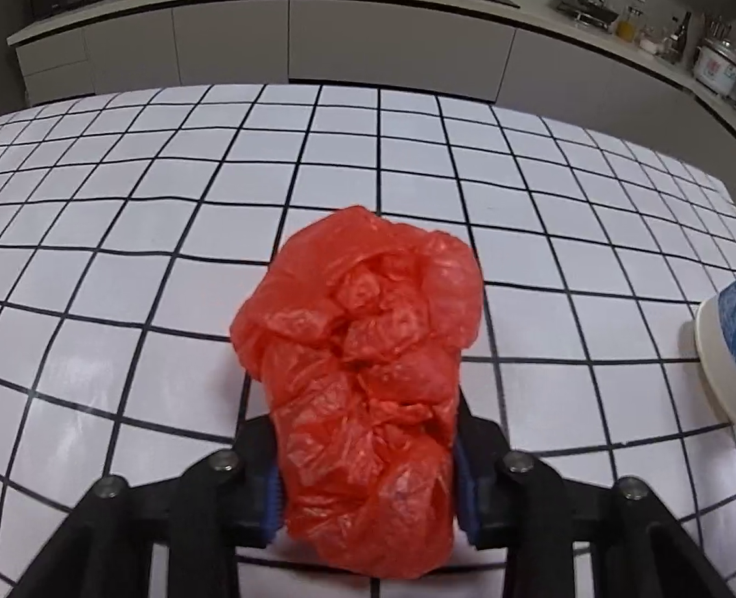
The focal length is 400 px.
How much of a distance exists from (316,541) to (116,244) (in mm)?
168

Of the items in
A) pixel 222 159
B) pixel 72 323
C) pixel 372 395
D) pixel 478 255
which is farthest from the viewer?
pixel 222 159

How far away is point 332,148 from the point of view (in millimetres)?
231

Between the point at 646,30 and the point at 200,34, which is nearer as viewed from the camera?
the point at 200,34

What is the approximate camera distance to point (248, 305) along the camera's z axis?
107mm

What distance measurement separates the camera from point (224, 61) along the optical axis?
1183 mm

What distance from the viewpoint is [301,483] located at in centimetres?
8.4

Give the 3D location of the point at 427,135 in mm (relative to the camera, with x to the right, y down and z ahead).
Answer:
(41, -111, 252)

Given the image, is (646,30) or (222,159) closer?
(222,159)

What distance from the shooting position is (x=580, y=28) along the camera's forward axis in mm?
1079

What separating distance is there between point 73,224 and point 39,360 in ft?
0.286

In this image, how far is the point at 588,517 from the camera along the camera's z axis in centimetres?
6.5

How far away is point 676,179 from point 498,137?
0.661ft

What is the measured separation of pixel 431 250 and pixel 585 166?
231 mm

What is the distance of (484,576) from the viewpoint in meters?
0.102

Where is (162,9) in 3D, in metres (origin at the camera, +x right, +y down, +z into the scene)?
(-0.733, -1.018, 0.984)

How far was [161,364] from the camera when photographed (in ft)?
0.447
